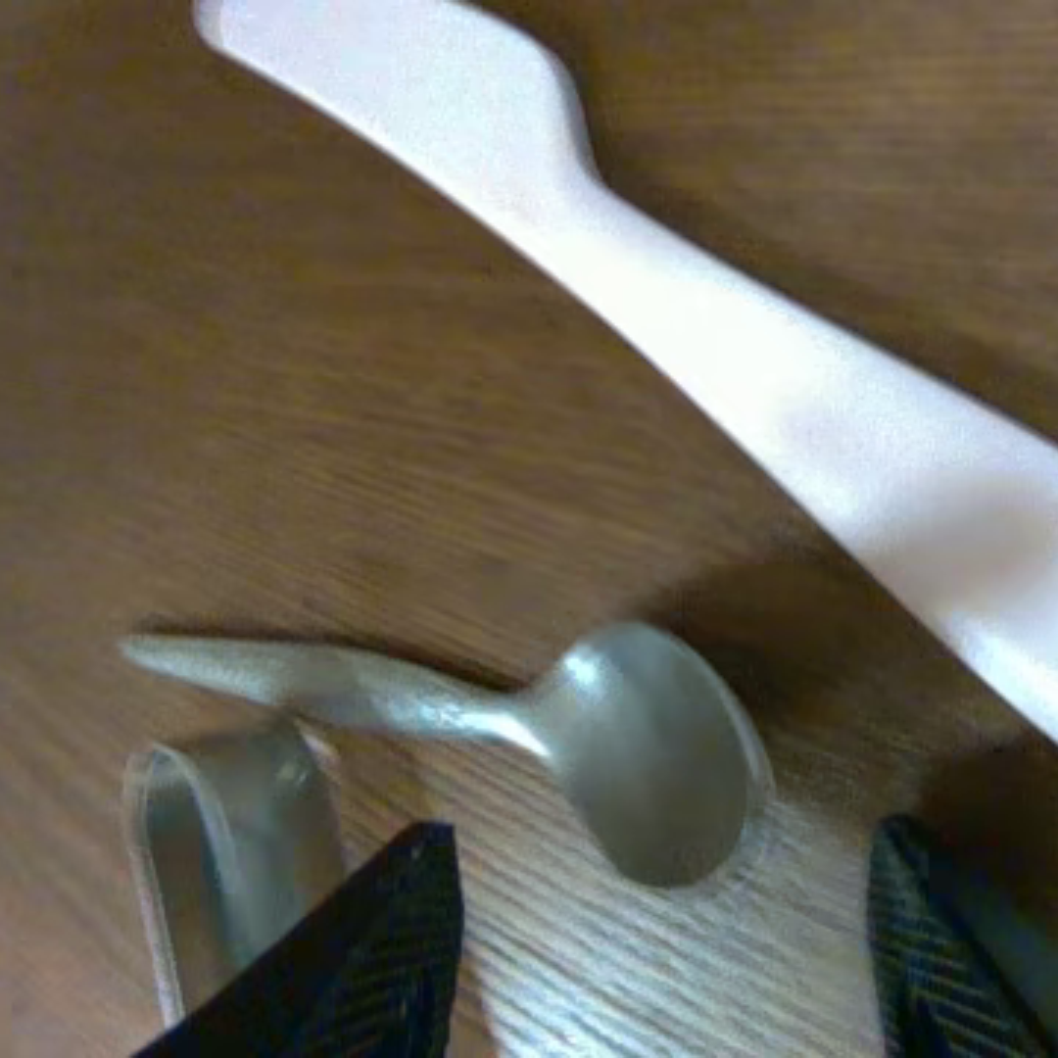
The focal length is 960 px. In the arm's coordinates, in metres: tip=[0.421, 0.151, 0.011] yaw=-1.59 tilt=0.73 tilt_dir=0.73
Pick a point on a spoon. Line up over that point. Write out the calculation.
Spoon: at (633, 724)
Where the gripper would land: (744, 830)
Gap right in the image ≈ -0.014 m
Gap up in the image ≈ 0.011 m
Image right, in the arm's axes = (cos(yaw), sin(yaw)) = (cos(-1.59), sin(-1.59)) = (-0.019, -1.000)
Image up, in the arm's axes = (-sin(yaw), cos(yaw)) = (1.000, -0.019)
Move = gap right * image right + gap up * image up = -0.014 * (-0.019, -1.000) + 0.011 * (1.000, -0.019) = (0.011, 0.014) m
Target = tip + move = (0.421, 0.151) + (0.011, 0.014) = (0.432, 0.165) m
Distance to move = sqrt(0.011^2 + 0.014^2) = 0.018 m
Lined up to begin with (within 0.02 m)? 0.018 < 0.02, so yes
